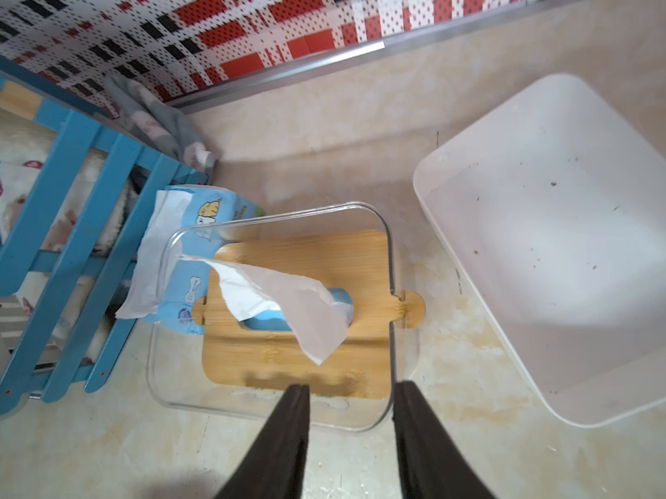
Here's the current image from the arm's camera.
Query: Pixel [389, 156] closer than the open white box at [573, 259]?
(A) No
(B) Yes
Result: A
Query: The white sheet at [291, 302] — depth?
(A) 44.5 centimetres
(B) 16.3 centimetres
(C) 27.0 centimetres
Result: B
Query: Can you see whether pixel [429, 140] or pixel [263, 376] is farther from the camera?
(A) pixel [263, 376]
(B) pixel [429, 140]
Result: B
